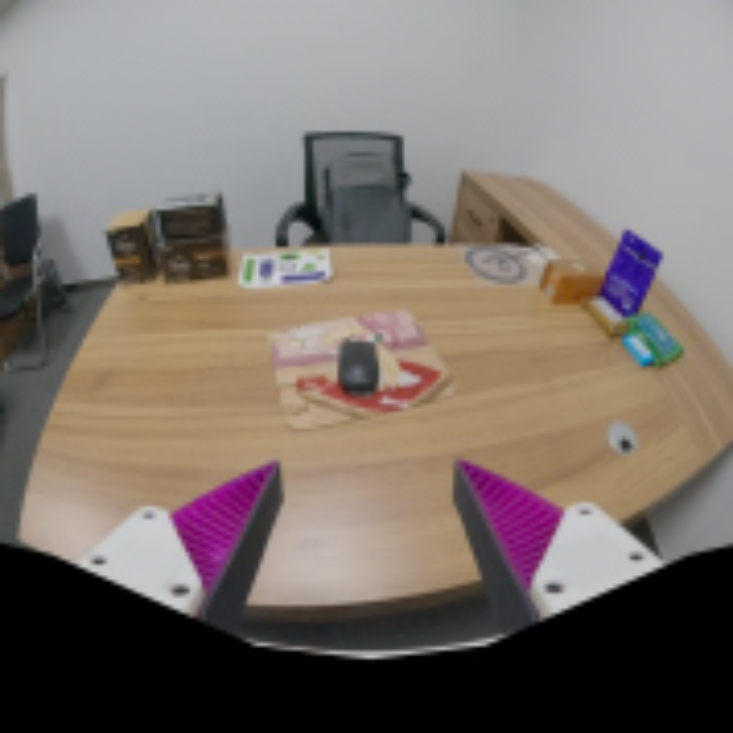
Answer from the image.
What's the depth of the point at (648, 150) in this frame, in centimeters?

About 79.6 cm.

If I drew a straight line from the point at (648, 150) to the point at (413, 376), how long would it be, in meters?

Best guess: 1.248 m.

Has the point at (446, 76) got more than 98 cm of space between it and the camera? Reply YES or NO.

YES.

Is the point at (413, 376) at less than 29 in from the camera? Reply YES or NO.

YES.

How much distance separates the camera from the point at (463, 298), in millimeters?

The point at (463, 298) sits about 710 mm away.

